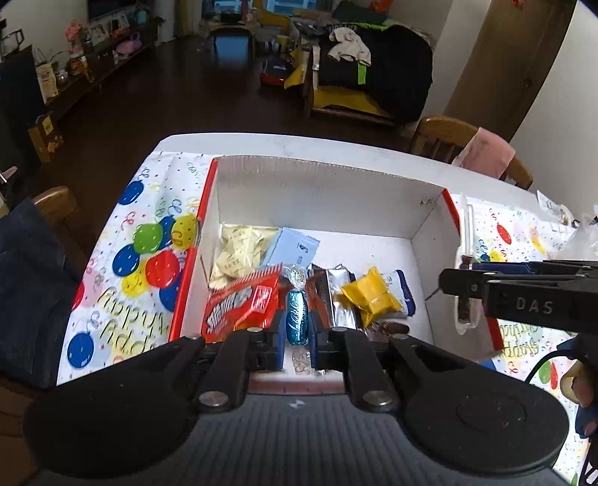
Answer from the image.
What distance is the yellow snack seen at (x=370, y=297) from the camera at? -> Around 28.5 cm
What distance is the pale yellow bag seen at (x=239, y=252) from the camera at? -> Around 28.7 cm
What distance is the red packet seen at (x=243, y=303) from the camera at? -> Around 23.1 cm
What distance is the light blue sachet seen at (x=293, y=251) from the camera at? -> Around 33.1 cm
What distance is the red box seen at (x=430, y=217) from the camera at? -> Around 34.2 cm
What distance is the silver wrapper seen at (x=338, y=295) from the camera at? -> Around 29.8 cm
